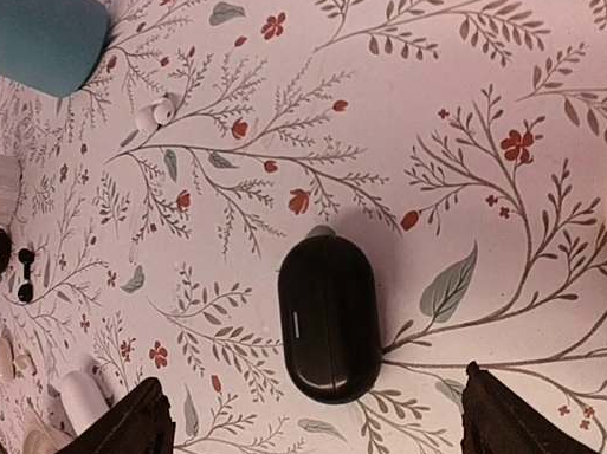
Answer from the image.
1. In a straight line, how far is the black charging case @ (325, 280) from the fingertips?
0.055 meters
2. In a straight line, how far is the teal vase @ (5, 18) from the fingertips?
0.328 meters
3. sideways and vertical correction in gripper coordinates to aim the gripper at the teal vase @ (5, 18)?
0.234 meters left, then 0.112 meters up
